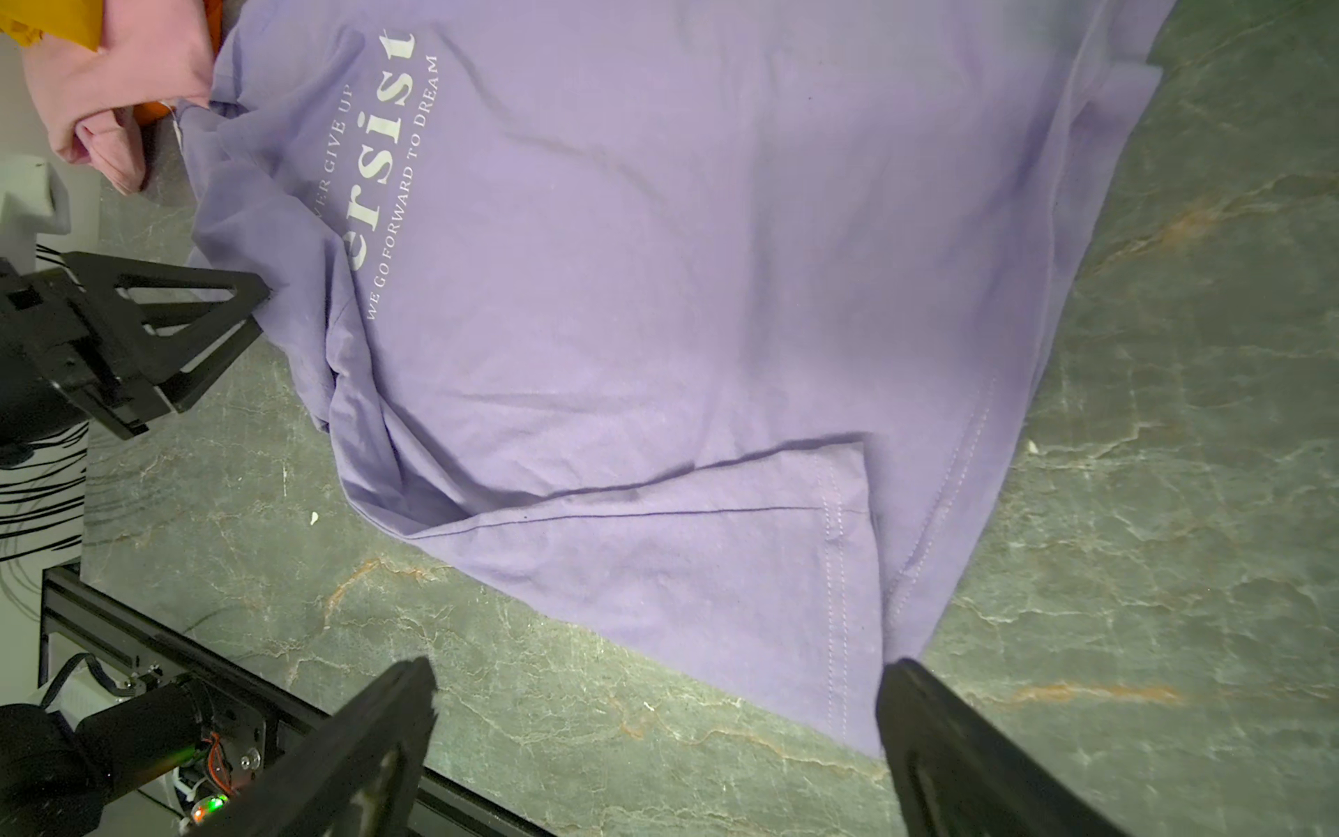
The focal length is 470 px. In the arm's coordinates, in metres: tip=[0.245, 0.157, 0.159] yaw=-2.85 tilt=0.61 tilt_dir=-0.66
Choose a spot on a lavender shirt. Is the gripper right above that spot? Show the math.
Lavender shirt: at (667, 259)
Going straight down, the gripper lands at: (770, 534)
Gap right in the image ≈ -0.055 m
Gap up in the image ≈ 0.133 m
Image right, in the arm's axes = (cos(yaw), sin(yaw)) = (cos(-2.85), sin(-2.85)) = (-0.958, -0.287)
Image up, in the arm's axes = (-sin(yaw), cos(yaw)) = (0.287, -0.958)
Move = gap right × image right + gap up × image up = -0.055 × (-0.958, -0.287) + 0.133 × (0.287, -0.958) = (0.091, -0.112) m
New position = tip + move = (0.245, 0.157) + (0.091, -0.112) = (0.336, 0.045) m
Distance to move = √(0.091² + (-0.112)²) = 0.144 m
Lined up (within 0.02 m)? 0.144 ≥ 0.02, so no
